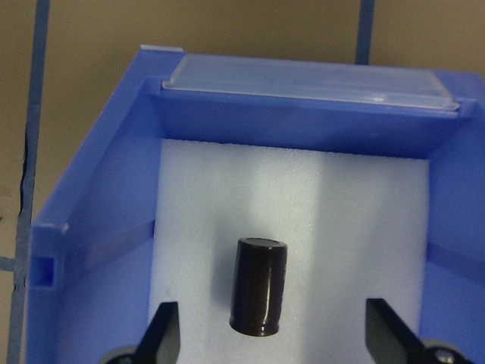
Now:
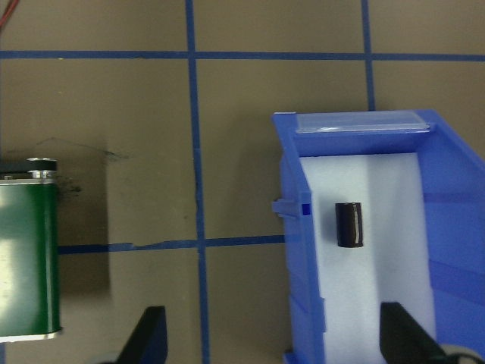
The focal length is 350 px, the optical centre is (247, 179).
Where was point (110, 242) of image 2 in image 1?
out of view
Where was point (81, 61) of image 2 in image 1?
out of view
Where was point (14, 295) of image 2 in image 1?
out of view
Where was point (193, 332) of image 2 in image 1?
out of view
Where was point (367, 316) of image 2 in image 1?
out of view
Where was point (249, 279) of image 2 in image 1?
hidden
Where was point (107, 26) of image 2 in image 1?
out of view
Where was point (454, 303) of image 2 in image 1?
out of view
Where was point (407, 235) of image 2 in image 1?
hidden
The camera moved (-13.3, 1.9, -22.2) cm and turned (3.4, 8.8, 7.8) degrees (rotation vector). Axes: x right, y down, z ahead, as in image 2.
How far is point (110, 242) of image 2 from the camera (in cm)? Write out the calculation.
In image 1: out of view, so can't triangulate
Estimated depth ≈ 42.4 cm
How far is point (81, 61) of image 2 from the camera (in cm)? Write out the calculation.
In image 1: out of view, so can't triangulate
Estimated depth ≈ 43.1 cm
